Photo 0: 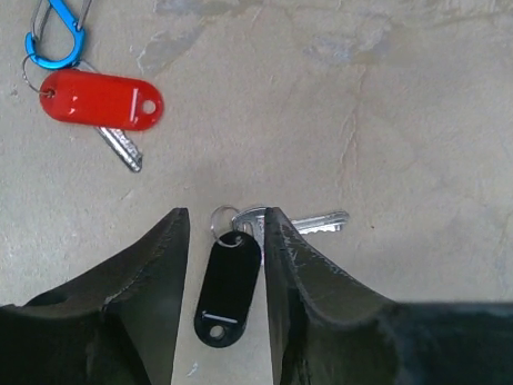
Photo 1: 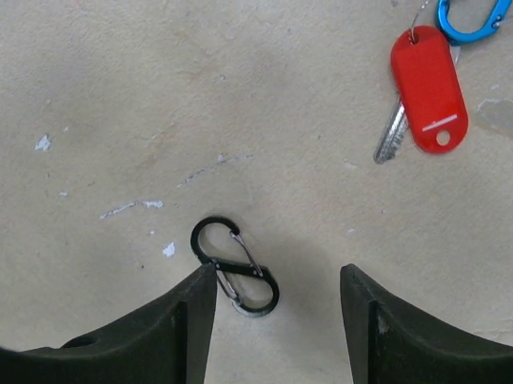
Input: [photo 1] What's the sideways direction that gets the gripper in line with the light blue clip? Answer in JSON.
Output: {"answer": "right"}
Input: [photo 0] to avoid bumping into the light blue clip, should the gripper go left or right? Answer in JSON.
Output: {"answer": "right"}
